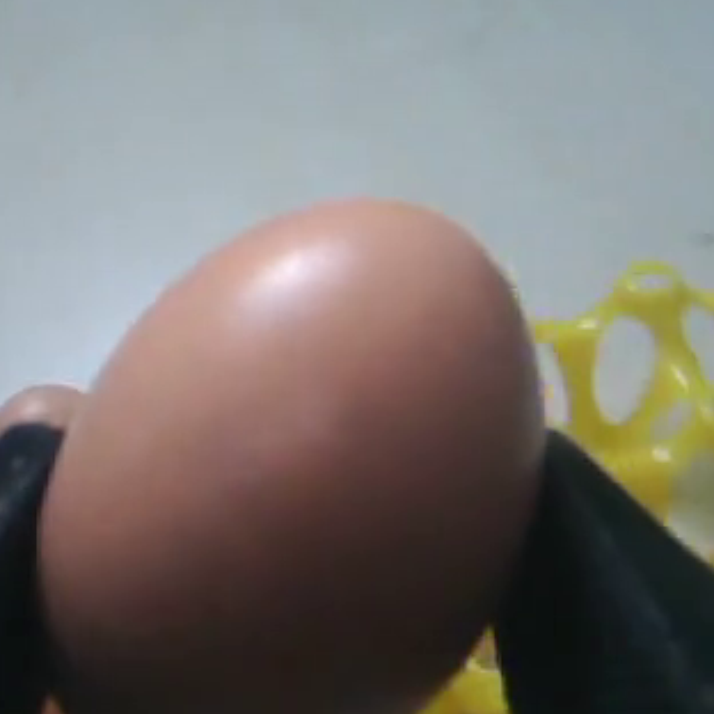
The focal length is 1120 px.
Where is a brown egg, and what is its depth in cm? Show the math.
Position in the image: (294, 481)
Edge pixels: (74, 424), (502, 581)
Size in pixels = √((502 - 74)² + (581 - 424)²) = 456 px
Physical size ≈ 4.0 cm
Depth = focal length · physical size / size in pixels = 1120 · 4.0 / 456 = 9.8 cm
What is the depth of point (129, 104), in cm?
50.8
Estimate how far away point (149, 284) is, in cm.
41.6
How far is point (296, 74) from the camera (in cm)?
50.9
